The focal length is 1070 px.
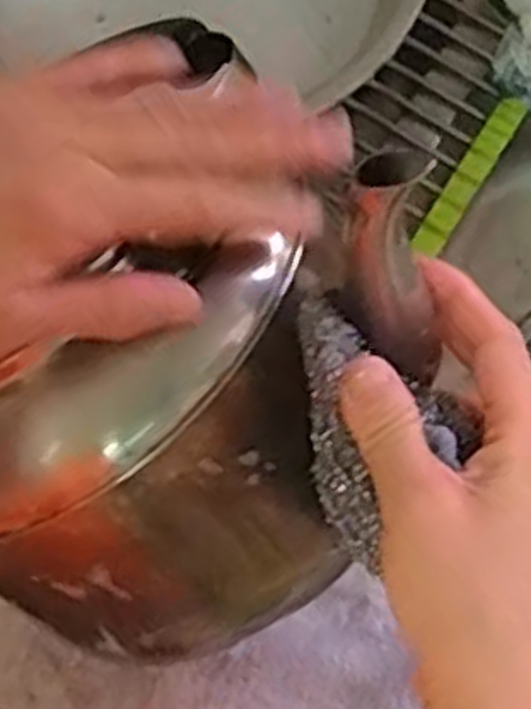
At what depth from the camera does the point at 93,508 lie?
347mm

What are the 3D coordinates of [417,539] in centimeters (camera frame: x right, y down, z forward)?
(4.4, 5.3, 31.3)

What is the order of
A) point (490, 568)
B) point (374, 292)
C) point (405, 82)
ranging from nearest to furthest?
point (490, 568), point (374, 292), point (405, 82)

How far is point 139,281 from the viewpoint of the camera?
334 millimetres

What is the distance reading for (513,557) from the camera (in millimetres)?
313

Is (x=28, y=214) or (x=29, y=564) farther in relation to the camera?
(x=29, y=564)

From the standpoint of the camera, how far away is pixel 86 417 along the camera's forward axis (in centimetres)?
35.4

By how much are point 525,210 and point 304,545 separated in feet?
1.431

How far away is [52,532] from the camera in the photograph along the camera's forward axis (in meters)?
0.355

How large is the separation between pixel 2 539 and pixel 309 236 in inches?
5.52

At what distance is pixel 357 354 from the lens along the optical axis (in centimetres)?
34.0

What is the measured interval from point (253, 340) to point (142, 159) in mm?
68

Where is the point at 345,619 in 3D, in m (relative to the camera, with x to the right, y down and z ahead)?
(0.038, 0.121, 0.503)

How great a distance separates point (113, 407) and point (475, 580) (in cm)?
12.6

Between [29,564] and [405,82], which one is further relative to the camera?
[405,82]

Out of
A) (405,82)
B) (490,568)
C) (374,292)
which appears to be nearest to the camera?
(490,568)

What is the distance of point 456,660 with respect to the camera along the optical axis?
0.303 meters

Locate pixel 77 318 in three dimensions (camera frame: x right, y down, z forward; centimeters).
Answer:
(-5.7, -1.1, 33.1)

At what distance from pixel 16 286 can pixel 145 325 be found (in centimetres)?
4.3

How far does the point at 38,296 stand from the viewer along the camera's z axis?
1.059 ft

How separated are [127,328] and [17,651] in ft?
0.802

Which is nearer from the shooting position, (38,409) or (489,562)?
(489,562)

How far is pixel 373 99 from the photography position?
0.633 meters
